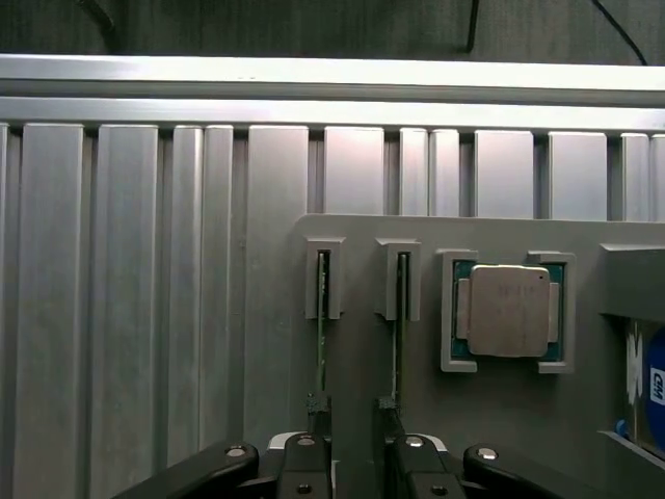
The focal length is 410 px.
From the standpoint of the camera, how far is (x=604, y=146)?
21.7 cm

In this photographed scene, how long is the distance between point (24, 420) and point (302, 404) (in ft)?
0.48

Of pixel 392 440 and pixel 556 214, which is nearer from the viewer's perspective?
pixel 392 440

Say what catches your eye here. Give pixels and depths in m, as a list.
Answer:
- processor [507,311]: 0.192 m
- grey holder [487,416]: 0.205 m
- ram [323,313]: 0.186 m

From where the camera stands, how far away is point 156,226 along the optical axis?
0.21 meters

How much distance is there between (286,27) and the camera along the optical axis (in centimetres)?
107.4

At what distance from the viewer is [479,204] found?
0.21m

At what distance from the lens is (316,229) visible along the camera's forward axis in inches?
8.22

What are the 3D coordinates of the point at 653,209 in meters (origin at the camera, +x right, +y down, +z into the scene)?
(0.172, -0.024, 0.217)

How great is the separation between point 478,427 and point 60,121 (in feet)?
0.89

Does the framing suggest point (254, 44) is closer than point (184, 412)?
No

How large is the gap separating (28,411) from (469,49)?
47.40 inches

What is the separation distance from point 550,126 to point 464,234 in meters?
0.08

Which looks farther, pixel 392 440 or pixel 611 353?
pixel 611 353

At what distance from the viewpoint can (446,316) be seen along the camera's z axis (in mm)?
195

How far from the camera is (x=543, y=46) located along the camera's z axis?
109.8 cm

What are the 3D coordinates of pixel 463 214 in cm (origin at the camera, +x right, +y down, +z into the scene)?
(7.2, -2.2, 22.3)

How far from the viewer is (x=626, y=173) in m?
0.22
